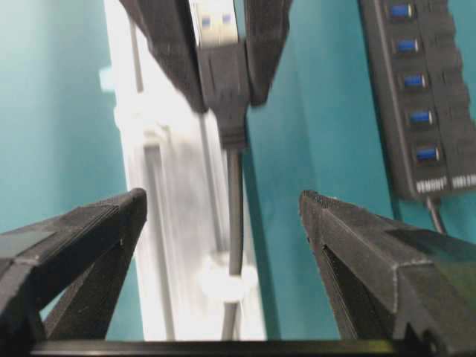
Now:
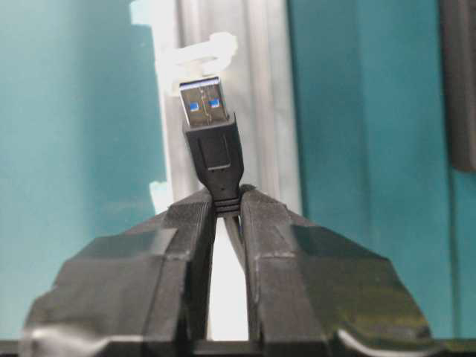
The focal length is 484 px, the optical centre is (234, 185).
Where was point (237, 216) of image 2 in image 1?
moved
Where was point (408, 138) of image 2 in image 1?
[350, 176]
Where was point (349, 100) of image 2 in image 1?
[294, 145]
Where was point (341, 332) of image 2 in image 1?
moved
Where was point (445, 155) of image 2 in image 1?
[386, 188]
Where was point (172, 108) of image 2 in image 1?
[132, 158]
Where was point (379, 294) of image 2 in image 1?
on the gripper
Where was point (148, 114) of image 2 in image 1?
[116, 169]
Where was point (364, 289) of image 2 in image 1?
on the gripper
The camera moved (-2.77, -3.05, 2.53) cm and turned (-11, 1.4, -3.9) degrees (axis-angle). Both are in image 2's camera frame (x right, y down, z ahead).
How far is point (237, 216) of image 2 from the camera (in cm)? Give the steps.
In image 1: it moved, so can't triangulate
Depth by eye ≈ 15.5 cm
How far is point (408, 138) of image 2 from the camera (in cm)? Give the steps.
In image 1: (350, 176)
Lens distortion: small
Without the rotation = (350, 176) rotated by (11, -1.4, 3.9) degrees = (343, 90)
Parallax in x = 343 − 408 = -65 px
Pixels from centre = 343 − 234 = 109 px
Depth = (focal length × move right − pixels from centre × move ahead) ÷ parallax = (484 × (-2.77) − 109 × 2.53) ÷ (-65) = (-1340.68 − 275.77) ÷ (-65) = -1616.45 ÷ (-65) = 24.9 cm
